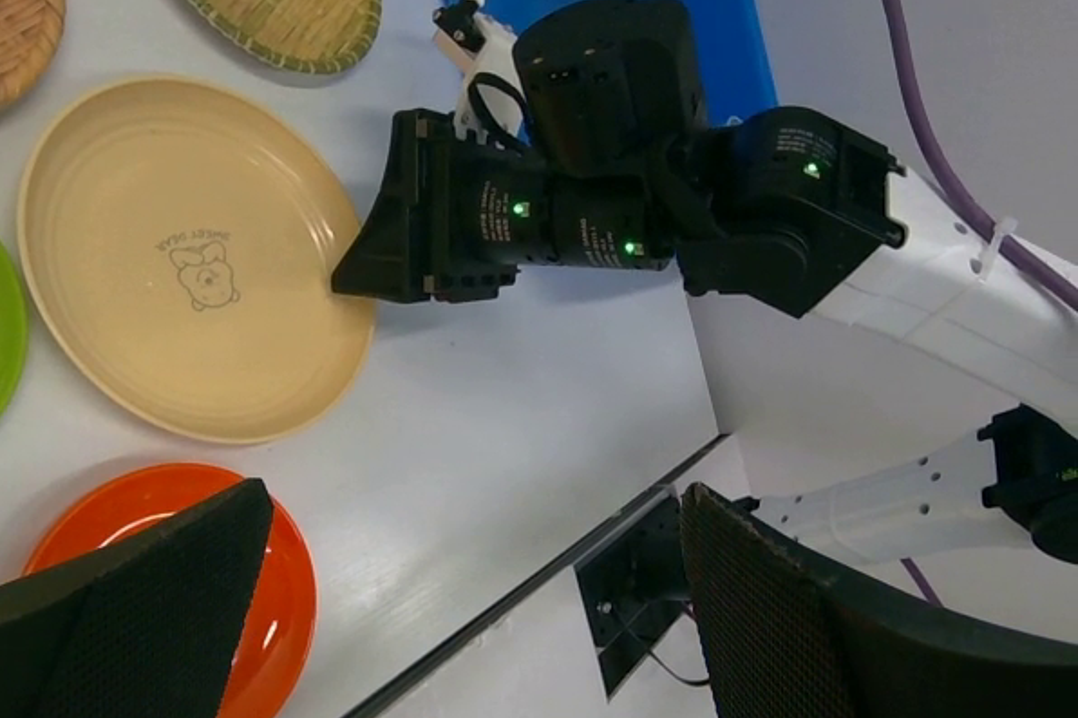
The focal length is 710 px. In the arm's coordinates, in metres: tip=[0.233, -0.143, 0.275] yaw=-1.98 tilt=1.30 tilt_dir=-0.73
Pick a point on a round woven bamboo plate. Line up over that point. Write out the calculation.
Round woven bamboo plate: pixel (274, 8)
Spot straight below the gripper: (53, 549)
Gap right in the image: about 0.062 m
Gap up in the image: about 0.339 m
Image right, in the arm's axes = (cos(yaw), sin(yaw)) = (cos(-1.98), sin(-1.98)) = (-0.398, -0.917)
Image up, in the arm's axes = (-sin(yaw), cos(yaw)) = (0.917, -0.398)
Move = gap right * image right + gap up * image up = 0.062 * (-0.398, -0.917) + 0.339 * (0.917, -0.398) = (0.286, -0.192) m
Goal = tip + move = (0.233, -0.143) + (0.286, -0.192) = (0.519, -0.335) m
Length of the move = sqrt(0.286^2 + (-0.192)^2) = 0.344 m
Already lined up (within 0.02 m)? 0.344 >= 0.02, so no
